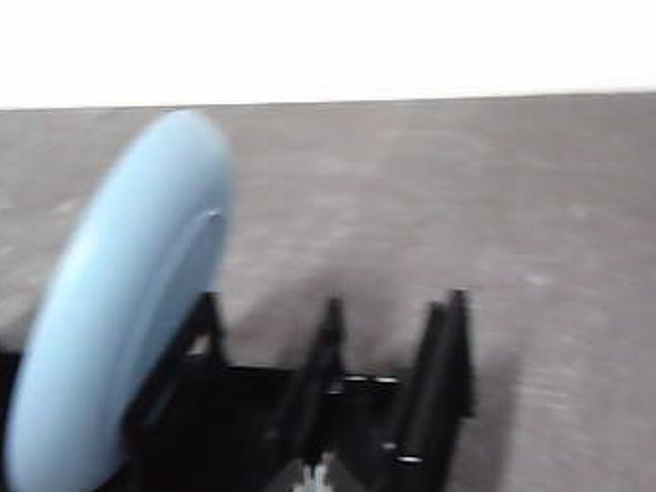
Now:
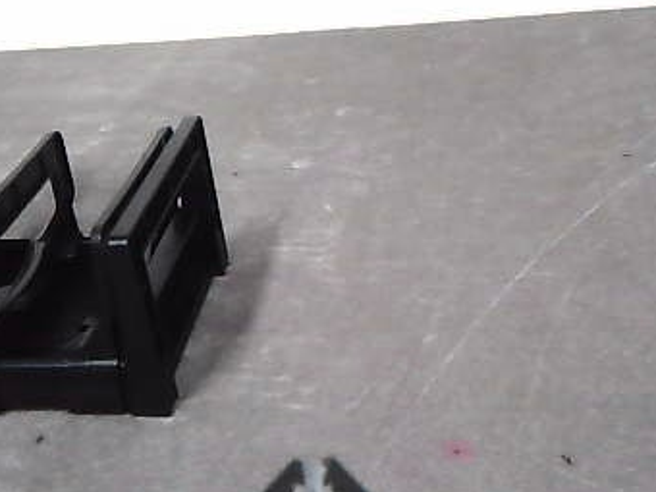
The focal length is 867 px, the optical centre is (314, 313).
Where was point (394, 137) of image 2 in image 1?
[633, 252]
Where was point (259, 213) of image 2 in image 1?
[501, 341]
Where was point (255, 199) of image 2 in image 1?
[496, 323]
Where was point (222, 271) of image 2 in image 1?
[469, 412]
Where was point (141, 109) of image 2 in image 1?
[381, 192]
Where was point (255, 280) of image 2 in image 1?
[501, 428]
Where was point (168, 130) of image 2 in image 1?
[436, 309]
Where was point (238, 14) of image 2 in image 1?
[468, 76]
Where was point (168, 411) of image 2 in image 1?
out of view
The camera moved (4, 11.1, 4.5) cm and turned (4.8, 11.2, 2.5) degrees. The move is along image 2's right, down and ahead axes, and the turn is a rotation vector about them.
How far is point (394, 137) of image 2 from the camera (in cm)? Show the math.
Same point in image 1: (633, 252)
Lens distortion: small
Corrected for the turn = (633, 252) rotated by (-4.8, -11.2, -2.5) degrees = (449, 317)
Shift in y = 317 - 137 = 180 px
Pixels from centre = 317 - 313 = 4 px
Depth = (focal length · move down - pixels from centre · move ahead) / shift = (867 · 11.1 - 4 · 4.5) / 180 = (9623.7 - 18) / 180 = 9605.7 / 180 = 53.4 cm
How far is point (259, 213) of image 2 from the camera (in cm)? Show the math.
Same point in image 1: (501, 341)
Lens distortion: small
Corrected for the turn = (501, 341) rotated by (-4.8, -11.2, -2.5) degrees = (332, 408)
Shift in y = 408 - 213 = 195 px
Pixels from centre = 408 - 313 = 95 px
Depth = (focal length · move down - pixels from centre · move ahead) / shift = (867 · 11.1 - 95 · 4.5) / 195 = (9623.7 - 427.5) / 195 = 9196.2 / 195 = 47.2 cm
